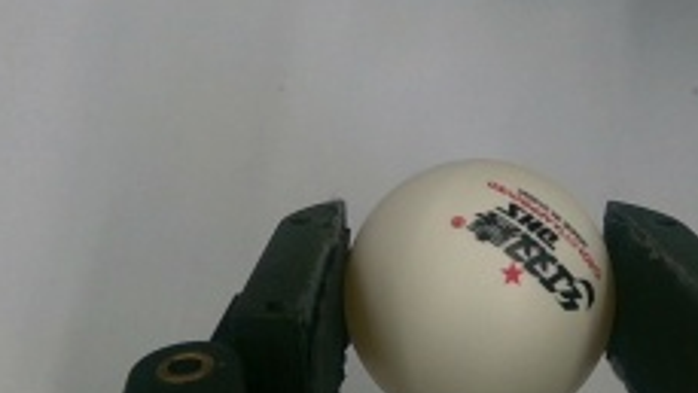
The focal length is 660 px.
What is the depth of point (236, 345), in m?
0.070
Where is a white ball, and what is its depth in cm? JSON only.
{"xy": [477, 266], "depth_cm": 7.1}
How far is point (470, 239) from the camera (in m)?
0.073
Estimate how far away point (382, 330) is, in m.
0.078
